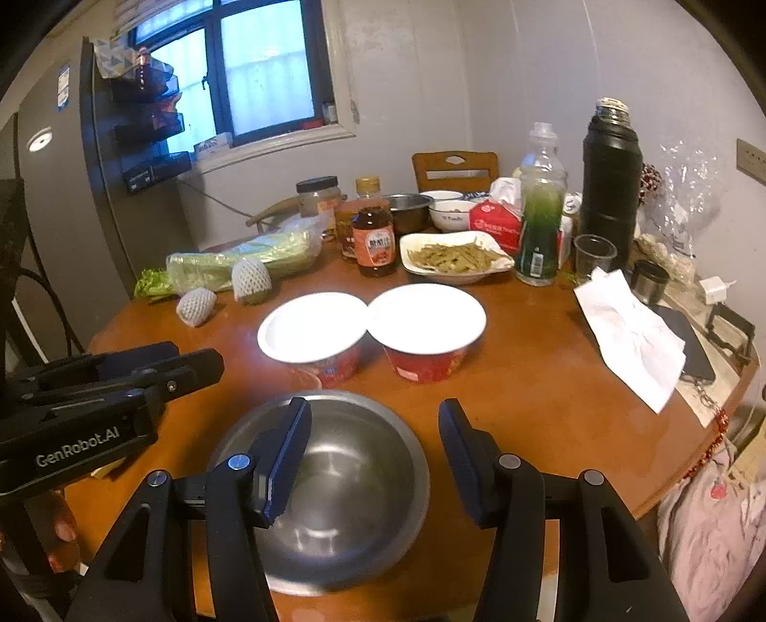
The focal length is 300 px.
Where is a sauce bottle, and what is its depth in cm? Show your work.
Pixel: (373, 223)
Edges: (354, 240), (394, 236)
Size in the image = sqrt((394 - 354)**2 + (240 - 236)**2) = 40 px
True size ~ 5.8 cm
Distance = focal length * true size / size in the image = 300 * 5.8 / 40 = 43.5 cm
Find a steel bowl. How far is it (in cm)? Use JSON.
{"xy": [357, 504], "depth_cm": 18.0}
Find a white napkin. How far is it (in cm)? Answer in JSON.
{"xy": [631, 342], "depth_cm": 23.8}
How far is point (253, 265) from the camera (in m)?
0.40
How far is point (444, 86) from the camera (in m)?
1.09
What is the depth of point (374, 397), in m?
0.26
